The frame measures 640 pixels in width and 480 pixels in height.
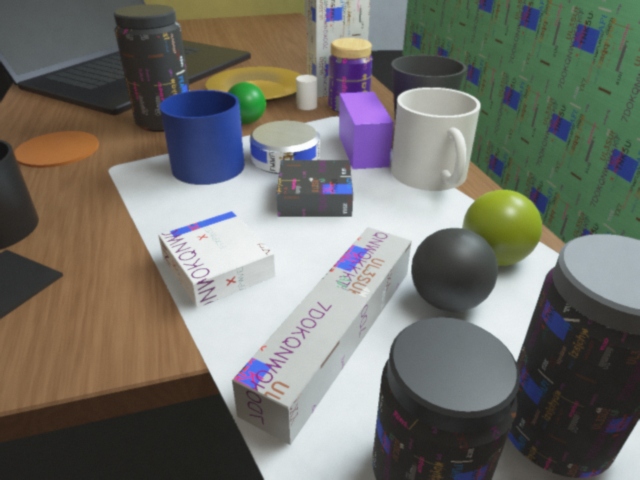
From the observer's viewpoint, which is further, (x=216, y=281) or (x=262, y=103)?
(x=262, y=103)

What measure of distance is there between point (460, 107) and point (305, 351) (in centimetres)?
38.1

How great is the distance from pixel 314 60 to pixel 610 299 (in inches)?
25.31

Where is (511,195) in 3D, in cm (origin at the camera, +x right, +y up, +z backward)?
(16.2, 3.8, -43.0)

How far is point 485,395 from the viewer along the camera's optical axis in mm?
229

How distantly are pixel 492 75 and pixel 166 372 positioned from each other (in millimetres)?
954

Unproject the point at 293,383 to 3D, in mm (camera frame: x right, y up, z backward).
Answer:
(-16, -86, -306)

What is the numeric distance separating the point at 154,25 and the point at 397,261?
43.8 cm

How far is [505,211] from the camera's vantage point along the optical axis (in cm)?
42.0

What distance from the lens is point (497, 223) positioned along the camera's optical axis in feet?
1.378

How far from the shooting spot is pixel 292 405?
0.296 metres

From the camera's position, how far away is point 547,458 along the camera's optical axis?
11.44 inches

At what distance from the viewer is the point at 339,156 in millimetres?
638

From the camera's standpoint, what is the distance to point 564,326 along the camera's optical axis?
0.247m

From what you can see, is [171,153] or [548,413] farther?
[171,153]

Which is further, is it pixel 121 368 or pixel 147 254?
pixel 147 254

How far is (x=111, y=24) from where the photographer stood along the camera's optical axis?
3.205 feet

